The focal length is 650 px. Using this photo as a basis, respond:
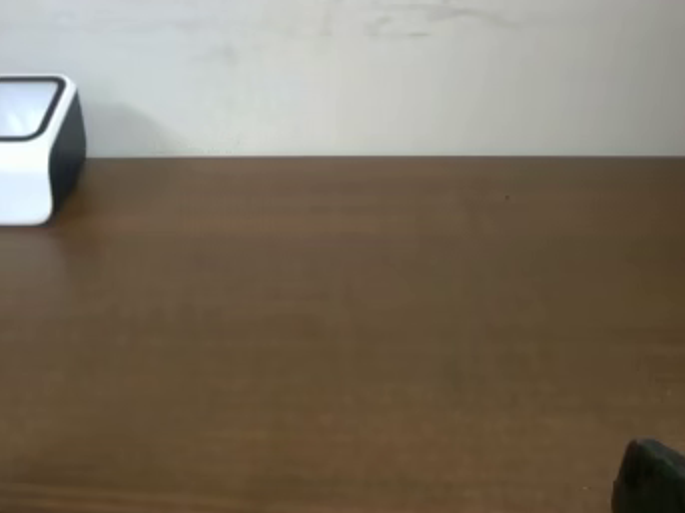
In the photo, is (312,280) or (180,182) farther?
(180,182)

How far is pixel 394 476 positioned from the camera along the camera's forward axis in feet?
1.007

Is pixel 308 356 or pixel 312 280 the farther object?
pixel 312 280

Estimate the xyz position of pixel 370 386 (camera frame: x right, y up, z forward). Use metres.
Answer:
(0.014, -0.070, 0.358)

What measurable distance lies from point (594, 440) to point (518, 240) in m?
0.194

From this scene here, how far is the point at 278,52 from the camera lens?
0.584m

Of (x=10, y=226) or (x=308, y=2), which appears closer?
(x=10, y=226)

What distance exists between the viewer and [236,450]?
31.7 centimetres

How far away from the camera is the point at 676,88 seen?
61.0 cm

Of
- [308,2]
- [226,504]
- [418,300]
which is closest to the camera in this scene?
[226,504]

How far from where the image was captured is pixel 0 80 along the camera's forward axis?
541 millimetres

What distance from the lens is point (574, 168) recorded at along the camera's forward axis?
1.994ft

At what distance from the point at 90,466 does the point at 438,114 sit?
17.49 inches

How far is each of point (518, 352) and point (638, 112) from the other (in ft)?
1.151

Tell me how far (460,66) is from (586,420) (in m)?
0.363

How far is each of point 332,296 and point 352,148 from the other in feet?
0.803

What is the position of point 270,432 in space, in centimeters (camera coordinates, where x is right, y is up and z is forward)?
(-3.7, -8.8, 32.7)

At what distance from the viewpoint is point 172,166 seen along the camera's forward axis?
0.604m

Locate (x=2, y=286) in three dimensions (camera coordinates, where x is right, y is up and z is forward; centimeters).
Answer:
(-23.4, -2.1, 43.0)

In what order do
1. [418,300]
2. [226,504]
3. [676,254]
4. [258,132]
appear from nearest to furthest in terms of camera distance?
1. [226,504]
2. [418,300]
3. [676,254]
4. [258,132]

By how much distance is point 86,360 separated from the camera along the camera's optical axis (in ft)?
1.214

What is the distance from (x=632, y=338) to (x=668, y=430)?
0.074 m

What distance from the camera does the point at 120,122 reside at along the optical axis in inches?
24.10
